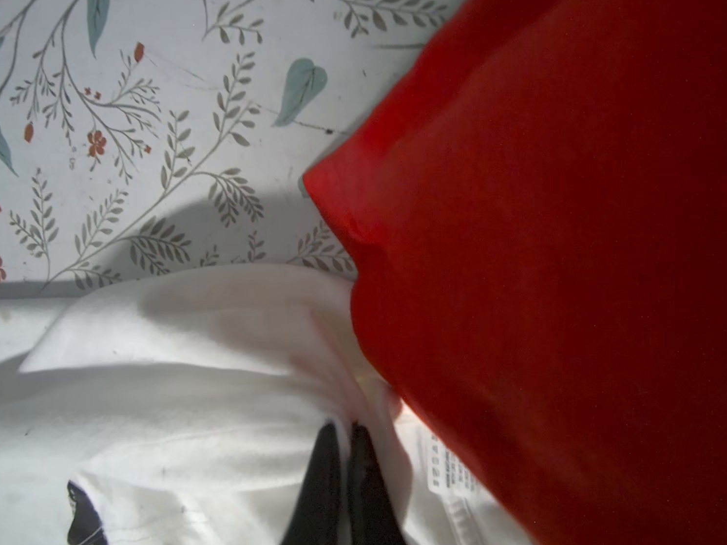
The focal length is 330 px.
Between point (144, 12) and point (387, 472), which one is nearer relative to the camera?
point (387, 472)

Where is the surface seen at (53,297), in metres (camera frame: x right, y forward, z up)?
(-0.184, 0.185, -0.014)

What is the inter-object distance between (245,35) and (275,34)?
0.049ft

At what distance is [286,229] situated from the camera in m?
0.155

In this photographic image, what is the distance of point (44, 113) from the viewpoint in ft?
0.556

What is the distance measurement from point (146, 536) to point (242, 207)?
16.2cm

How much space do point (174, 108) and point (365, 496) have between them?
0.576 feet

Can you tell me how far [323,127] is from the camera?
0.475ft

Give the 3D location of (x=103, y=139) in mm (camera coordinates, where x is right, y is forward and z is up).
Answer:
(-139, 165, 67)

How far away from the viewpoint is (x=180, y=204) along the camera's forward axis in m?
0.163

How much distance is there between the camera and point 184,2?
0.147 meters

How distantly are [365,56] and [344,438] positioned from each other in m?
0.137

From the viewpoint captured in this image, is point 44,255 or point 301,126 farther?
point 44,255

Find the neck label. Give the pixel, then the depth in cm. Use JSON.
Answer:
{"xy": [452, 474], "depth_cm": 15.0}

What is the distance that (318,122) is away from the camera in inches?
5.70

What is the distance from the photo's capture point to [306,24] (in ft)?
0.458

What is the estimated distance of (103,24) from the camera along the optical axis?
0.512 feet

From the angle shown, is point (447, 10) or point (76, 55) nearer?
point (447, 10)
